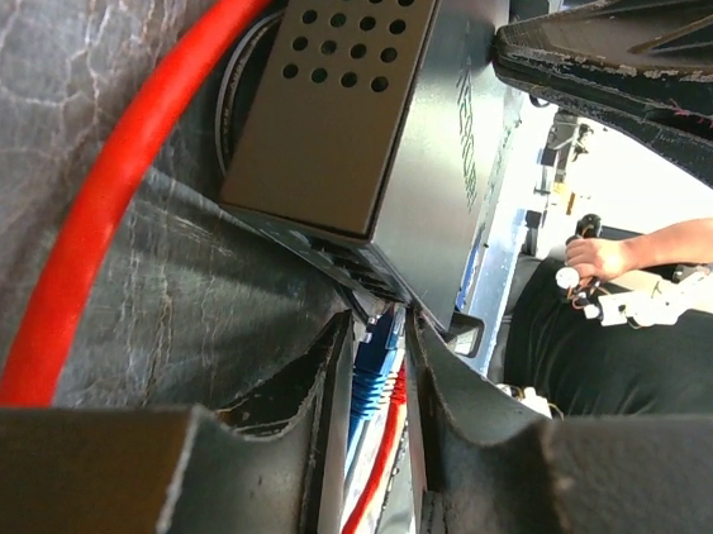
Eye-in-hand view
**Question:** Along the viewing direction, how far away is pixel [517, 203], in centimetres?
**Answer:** The camera is separated from pixel [517, 203] by 63.7 cm.

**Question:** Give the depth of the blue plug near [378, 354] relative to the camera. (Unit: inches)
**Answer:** The blue plug near [378, 354] appears at a camera distance of 5.8 in.

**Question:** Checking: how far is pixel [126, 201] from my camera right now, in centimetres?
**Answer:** The camera sees pixel [126, 201] at a depth of 6.8 cm.

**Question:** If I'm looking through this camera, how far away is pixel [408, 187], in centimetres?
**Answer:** From where the picture was taken, pixel [408, 187] is about 9.2 cm away.

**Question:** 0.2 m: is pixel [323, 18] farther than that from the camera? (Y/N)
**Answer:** N.

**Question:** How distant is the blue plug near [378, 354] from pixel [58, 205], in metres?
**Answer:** From pixel [58, 205] to the blue plug near [378, 354] it is 0.100 m.

